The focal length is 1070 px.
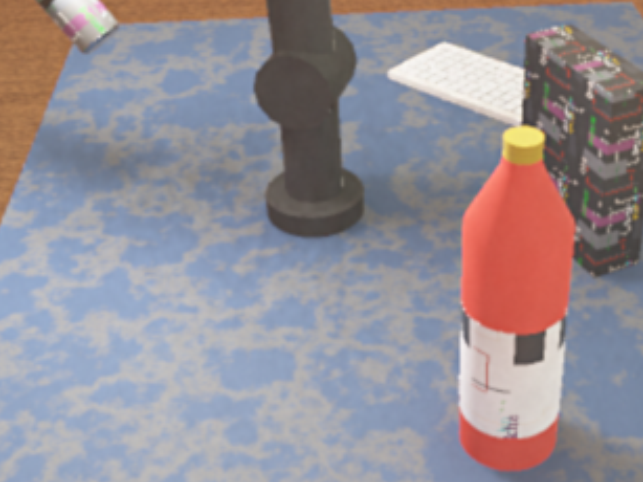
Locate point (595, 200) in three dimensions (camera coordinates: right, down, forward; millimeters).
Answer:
(288, -43, 1100)

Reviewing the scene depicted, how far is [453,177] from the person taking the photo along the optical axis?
1.335 m

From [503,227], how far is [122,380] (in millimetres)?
445

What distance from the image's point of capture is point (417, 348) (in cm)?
107.2

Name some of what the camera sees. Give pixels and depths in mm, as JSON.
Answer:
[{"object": "can", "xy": [68, 3], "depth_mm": 1199}, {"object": "box", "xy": [593, 139], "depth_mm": 1072}, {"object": "bottle", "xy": [514, 311], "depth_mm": 830}]

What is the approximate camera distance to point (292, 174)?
1.230m

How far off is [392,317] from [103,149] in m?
0.523

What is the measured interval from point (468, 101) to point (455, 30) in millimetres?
271

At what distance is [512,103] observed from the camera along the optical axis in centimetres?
145.5

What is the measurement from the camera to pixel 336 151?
121.8cm

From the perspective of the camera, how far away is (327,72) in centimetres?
113.2

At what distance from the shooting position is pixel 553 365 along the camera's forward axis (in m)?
0.876

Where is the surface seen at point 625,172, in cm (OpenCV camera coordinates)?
(31.4, -7.0, 108.0)

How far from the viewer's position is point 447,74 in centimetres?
153.6
